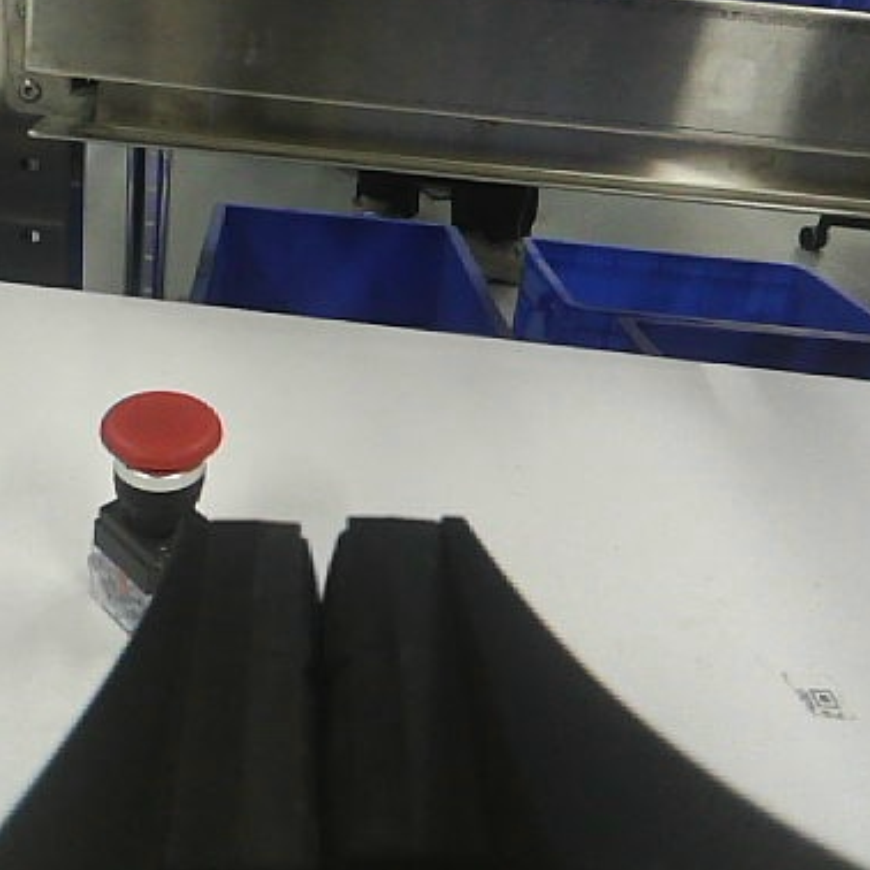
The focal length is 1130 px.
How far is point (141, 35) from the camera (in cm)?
52.9
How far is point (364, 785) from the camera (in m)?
0.076
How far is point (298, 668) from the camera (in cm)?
8.6
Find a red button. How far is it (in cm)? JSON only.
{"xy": [159, 433], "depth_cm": 35.1}
